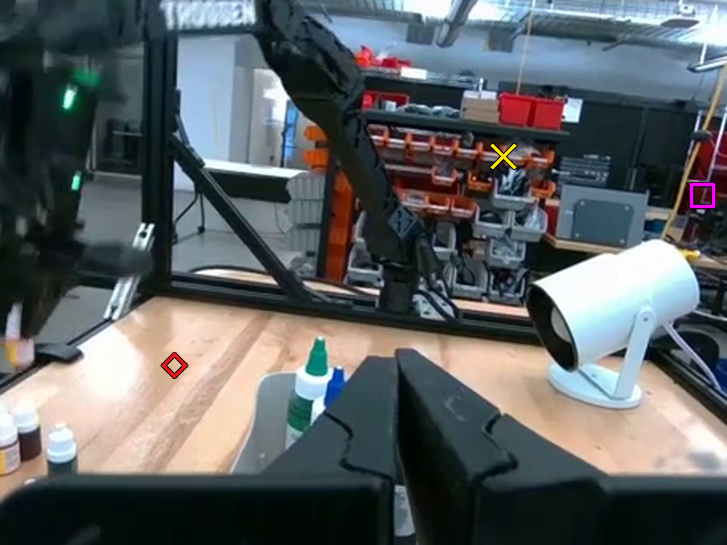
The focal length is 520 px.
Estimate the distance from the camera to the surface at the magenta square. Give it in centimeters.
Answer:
356.9cm
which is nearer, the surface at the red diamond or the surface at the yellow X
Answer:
the surface at the red diamond
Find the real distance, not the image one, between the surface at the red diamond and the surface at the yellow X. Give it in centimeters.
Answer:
187.3cm
